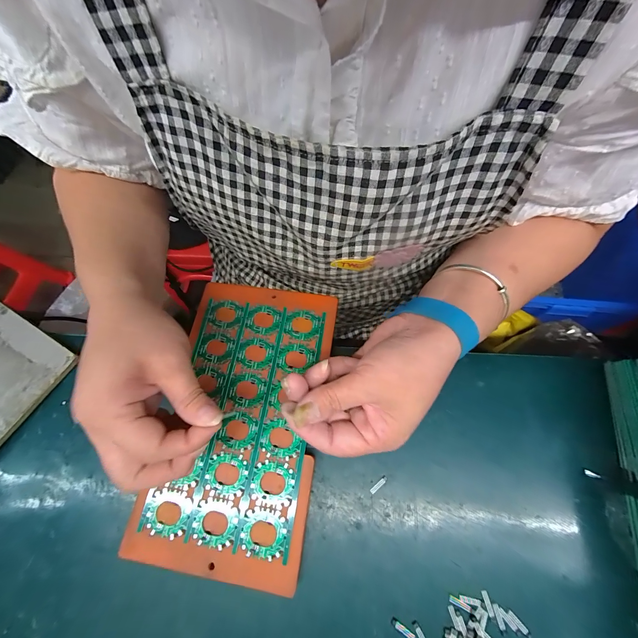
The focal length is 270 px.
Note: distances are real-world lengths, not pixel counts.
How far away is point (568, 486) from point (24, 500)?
0.464 metres

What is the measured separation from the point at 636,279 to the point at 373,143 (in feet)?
2.902

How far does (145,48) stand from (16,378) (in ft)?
1.001

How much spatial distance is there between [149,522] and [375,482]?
18.4cm

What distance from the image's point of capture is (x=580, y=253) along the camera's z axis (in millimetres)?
245

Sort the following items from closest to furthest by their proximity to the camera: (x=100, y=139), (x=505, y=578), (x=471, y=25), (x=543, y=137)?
(x=471, y=25) < (x=543, y=137) < (x=505, y=578) < (x=100, y=139)

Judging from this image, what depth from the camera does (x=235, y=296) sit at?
284 mm

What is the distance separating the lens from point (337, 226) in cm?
19.2

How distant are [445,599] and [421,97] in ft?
1.107

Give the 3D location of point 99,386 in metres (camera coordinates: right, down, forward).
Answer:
(-0.126, 0.039, 0.157)

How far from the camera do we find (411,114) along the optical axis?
0.154 m

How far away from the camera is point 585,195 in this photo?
0.206 metres

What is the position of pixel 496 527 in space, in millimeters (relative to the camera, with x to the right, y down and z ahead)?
(142, 166, 219)

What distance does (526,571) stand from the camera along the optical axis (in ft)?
0.683

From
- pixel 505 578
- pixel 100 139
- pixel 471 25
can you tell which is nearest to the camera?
pixel 471 25

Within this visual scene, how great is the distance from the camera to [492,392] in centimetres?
24.9

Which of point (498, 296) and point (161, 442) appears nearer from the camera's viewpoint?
point (161, 442)

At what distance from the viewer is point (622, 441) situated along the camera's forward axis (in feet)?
0.729

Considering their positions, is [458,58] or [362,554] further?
[362,554]

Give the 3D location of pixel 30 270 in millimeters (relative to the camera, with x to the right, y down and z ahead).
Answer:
(-1080, -184, 1029)

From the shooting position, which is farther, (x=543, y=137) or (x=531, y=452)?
(x=531, y=452)

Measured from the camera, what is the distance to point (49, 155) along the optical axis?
0.769ft

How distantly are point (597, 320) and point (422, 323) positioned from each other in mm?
871
